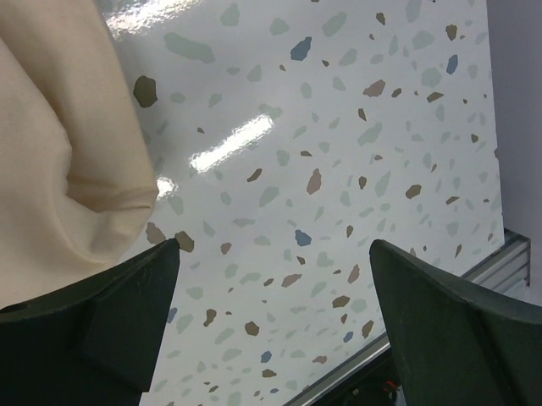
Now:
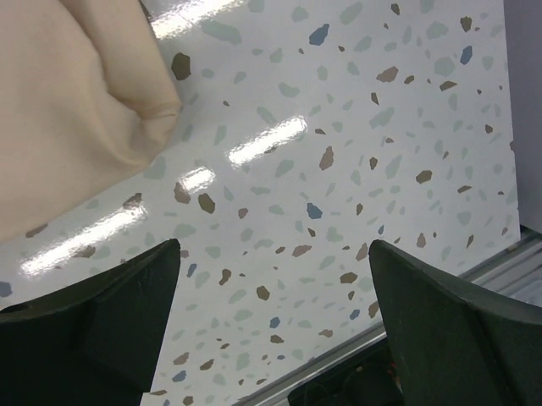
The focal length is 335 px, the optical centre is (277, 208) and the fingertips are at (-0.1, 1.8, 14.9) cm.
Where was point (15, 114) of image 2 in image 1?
out of view
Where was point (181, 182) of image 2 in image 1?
[154, 221]
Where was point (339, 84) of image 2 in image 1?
[324, 101]
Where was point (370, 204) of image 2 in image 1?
[360, 224]
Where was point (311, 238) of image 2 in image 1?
[300, 266]
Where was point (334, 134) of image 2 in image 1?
[321, 156]
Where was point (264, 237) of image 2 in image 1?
[251, 270]
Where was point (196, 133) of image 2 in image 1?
[167, 166]
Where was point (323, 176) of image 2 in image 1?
[310, 200]
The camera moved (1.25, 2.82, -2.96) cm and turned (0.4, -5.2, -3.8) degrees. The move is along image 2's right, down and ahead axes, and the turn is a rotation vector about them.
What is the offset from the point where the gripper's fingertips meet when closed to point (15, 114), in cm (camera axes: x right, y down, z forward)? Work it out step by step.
In image 1: out of view, so can't triangulate
Depth ≈ 22.9 cm
Right of the camera ≈ -18.2 cm
Down from the camera ≈ -6.6 cm
From the fingertips = (right, down, depth) − fingertips = (-18.2, -6.6, 22.9) − (-0.1, 1.8, 14.9) = (-18.1, -8.4, 8.0) cm
Between the fingers? no
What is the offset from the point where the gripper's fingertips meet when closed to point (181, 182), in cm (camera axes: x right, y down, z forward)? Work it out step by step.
In image 1: (154, 221)
Lens distortion: small
Without the rotation = (154, 221) rotated by (-0.4, 5.2, 3.8) degrees = (187, 216)
Parallax in y = 216 − 182 = 34 px
Pixels from centre = 216 − 208 = 8 px
Depth = (focal length × move down − pixels from centre × move ahead) / parallax = (335 × 2.82 − 8 × (-2.96)) / 34 = (944.7 − (-23.68)) / 34 = 968.38 / 34 = 28.5 cm
Right of the camera = (x − centre x) × depth / focal length = (181 − 277) × 28.5 / 335 = -8.2 cm
Down from the camera = (y − centre y) × depth / focal length = (182 − 208) × 28.5 / 335 = -2.2 cm
From the fingertips = (right, down, depth) − fingertips = (-8.2, -2.2, 28.5) − (-0.1, 1.8, 14.9) = (-8.1, -4.0, 13.6) cm
Between the fingers? no
